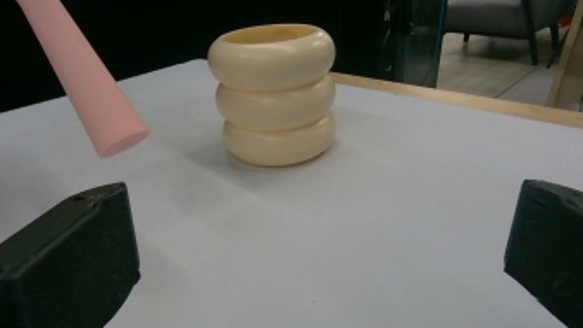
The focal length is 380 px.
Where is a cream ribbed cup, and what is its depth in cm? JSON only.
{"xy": [271, 59], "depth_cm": 26.7}
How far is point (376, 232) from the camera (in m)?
0.239
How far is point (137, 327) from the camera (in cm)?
19.0
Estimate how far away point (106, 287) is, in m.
0.078
